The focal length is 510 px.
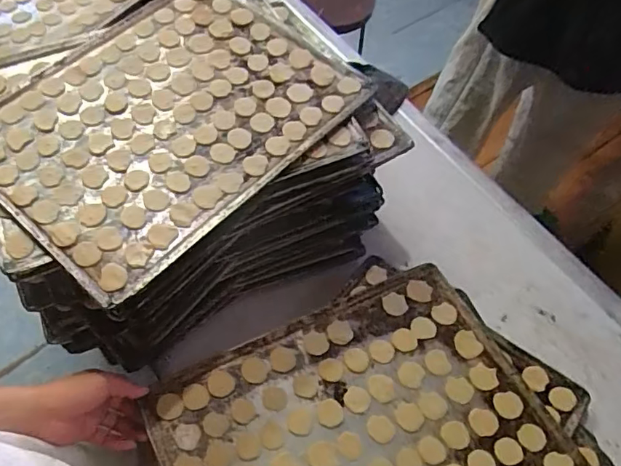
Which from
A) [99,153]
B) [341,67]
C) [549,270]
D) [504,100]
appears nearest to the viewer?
[99,153]

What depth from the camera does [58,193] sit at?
55.0cm

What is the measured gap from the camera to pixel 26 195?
1.770 ft

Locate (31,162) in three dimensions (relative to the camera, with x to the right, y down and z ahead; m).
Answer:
(-0.327, -0.084, 0.562)

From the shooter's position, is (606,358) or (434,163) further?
(434,163)

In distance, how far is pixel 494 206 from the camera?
2.850 feet

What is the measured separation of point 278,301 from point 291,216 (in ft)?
0.490

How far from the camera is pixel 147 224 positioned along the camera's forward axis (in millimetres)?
541

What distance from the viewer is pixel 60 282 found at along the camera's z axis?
0.546 metres

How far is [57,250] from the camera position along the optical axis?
0.505 metres

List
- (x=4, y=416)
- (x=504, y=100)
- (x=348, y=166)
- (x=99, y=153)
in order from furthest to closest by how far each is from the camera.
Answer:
1. (x=504, y=100)
2. (x=348, y=166)
3. (x=99, y=153)
4. (x=4, y=416)

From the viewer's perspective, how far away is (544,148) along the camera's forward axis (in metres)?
1.508

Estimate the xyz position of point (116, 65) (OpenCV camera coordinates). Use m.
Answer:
(-0.260, -0.220, 0.671)

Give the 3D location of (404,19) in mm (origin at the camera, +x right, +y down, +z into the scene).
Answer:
(380, -927, 2516)

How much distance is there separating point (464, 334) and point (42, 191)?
0.563 meters

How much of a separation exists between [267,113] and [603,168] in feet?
5.057

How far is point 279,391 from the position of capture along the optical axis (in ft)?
2.063

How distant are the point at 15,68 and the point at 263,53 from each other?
0.332 meters

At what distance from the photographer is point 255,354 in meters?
0.649

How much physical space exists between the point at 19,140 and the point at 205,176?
23.1 cm

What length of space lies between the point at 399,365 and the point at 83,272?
412 mm

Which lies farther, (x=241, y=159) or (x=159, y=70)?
(x=159, y=70)

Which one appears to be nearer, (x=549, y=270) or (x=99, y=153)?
(x=99, y=153)
